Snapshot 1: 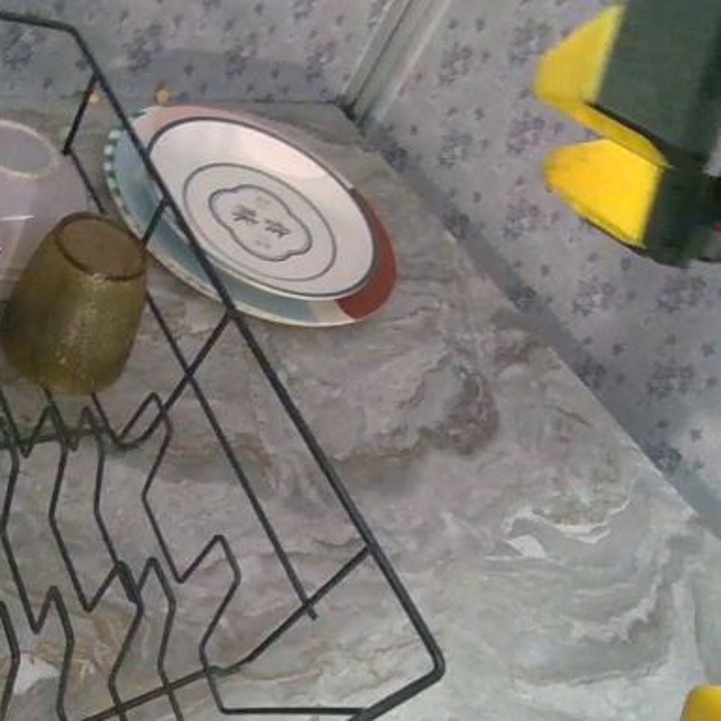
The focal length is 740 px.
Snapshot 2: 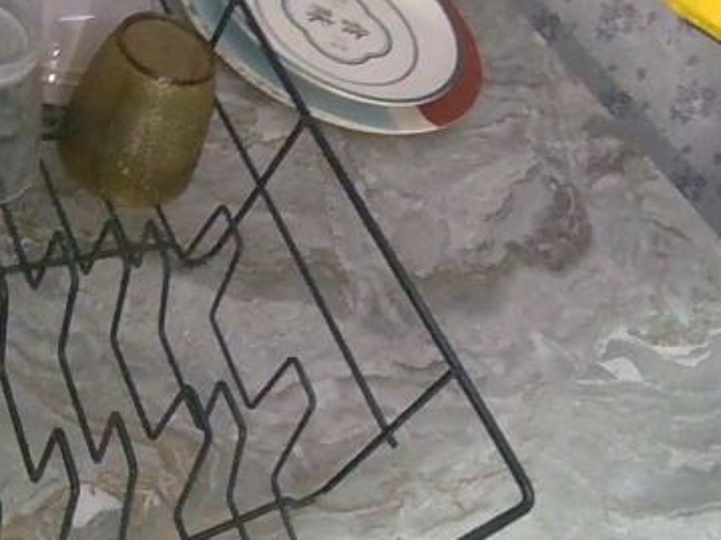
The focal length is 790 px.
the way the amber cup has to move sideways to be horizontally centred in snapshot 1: right.
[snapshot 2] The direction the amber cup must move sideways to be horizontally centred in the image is right.
